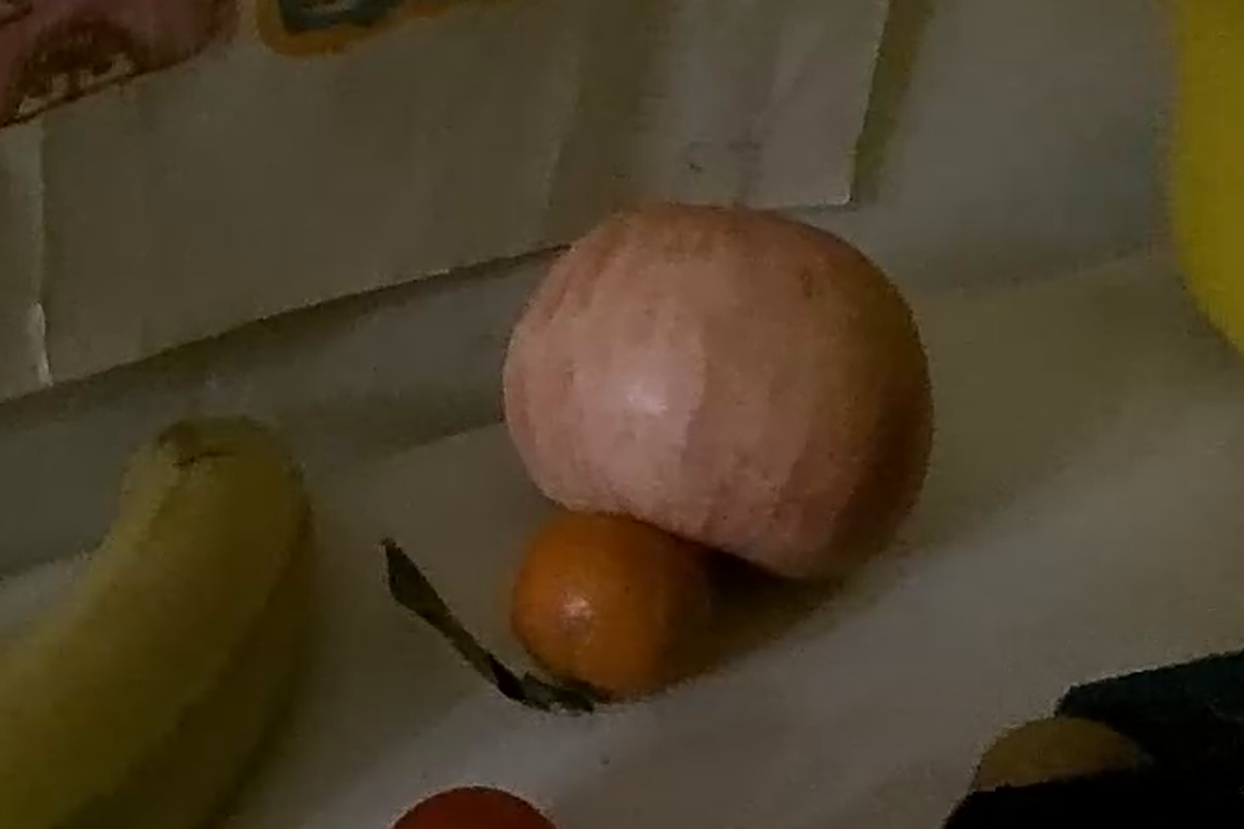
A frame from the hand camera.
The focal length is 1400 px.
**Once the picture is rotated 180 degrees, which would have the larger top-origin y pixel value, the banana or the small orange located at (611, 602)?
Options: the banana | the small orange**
the small orange

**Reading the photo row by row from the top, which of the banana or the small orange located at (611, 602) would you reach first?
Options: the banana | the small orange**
the small orange

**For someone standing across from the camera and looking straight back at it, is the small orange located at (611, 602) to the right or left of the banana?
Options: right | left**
left

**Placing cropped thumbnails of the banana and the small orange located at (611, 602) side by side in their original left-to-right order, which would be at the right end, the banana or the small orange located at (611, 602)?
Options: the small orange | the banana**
the small orange

